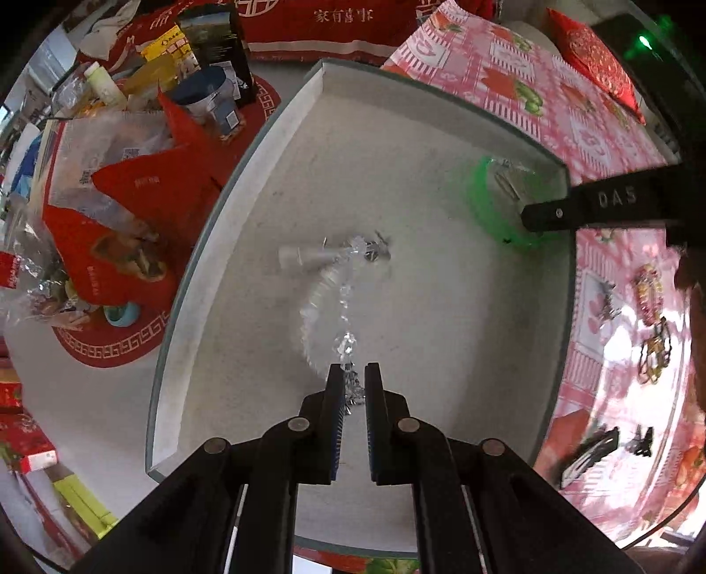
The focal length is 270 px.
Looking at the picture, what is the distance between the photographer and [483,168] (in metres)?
0.16

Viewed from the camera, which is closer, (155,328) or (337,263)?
(337,263)

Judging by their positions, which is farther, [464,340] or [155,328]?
[155,328]

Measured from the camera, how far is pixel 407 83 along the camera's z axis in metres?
0.15

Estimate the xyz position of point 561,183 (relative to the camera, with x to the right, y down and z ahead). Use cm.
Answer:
(16.5, -9.5, 15.7)

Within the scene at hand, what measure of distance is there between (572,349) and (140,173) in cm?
43.6

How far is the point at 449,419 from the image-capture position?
0.471 feet

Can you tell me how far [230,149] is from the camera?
0.40 metres

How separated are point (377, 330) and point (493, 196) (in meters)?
0.13

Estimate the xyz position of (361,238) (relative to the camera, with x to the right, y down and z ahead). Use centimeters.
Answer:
(0.3, -3.6, 15.4)

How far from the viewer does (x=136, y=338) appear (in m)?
0.34

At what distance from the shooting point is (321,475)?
0.06 m

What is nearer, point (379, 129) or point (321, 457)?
point (321, 457)

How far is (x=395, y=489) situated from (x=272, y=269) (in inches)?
5.88

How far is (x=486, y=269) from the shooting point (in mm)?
159

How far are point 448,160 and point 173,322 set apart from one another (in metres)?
0.20

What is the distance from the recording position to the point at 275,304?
14.5cm

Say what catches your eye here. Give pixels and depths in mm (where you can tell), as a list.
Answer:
- clear crystal bead chain (342, 304)
- bangle (479, 207)
- white tray (230, 247): 142 mm
